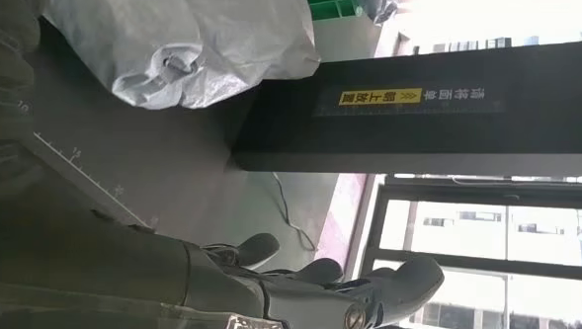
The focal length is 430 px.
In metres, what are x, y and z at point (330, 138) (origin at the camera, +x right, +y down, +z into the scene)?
(0.043, -0.028, 0.457)

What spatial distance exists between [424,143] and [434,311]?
281.4 cm

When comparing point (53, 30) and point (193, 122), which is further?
point (193, 122)

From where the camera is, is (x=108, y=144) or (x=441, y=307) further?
(x=441, y=307)

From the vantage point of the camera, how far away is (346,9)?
0.690 m

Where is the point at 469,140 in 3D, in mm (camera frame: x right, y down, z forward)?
(169, -22, 390)

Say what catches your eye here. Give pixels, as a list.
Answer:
- package (183,16)

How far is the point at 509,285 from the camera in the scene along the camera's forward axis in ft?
9.167

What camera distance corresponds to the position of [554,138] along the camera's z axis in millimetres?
353

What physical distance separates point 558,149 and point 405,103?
0.157m

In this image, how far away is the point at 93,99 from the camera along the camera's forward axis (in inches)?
13.81

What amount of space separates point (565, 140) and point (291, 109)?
291mm

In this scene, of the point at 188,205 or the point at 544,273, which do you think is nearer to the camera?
the point at 188,205

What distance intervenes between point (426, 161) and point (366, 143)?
0.210 feet

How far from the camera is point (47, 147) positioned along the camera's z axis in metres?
0.322

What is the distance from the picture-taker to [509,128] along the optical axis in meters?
0.380

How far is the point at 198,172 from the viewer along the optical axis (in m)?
0.463

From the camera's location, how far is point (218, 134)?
1.611 ft
